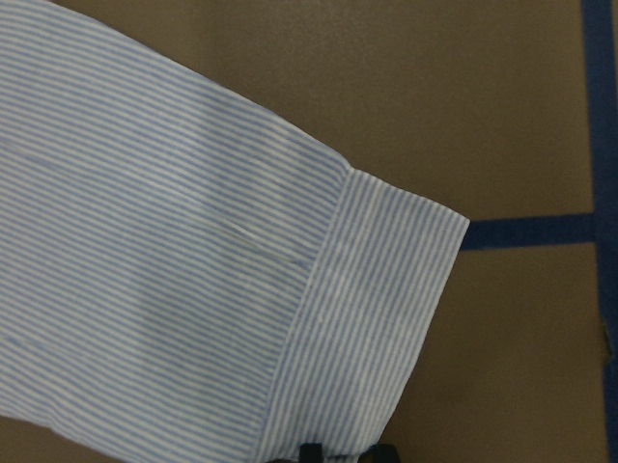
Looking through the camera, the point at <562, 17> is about 15.0 cm away.
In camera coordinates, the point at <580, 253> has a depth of 15.0 cm.
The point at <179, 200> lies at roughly 15.6 cm from the camera.
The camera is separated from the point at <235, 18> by 15.5 cm.
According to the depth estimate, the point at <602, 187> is 14.9 cm from the camera.
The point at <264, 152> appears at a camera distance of 15.4 cm.
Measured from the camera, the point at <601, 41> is 14.9 cm away.
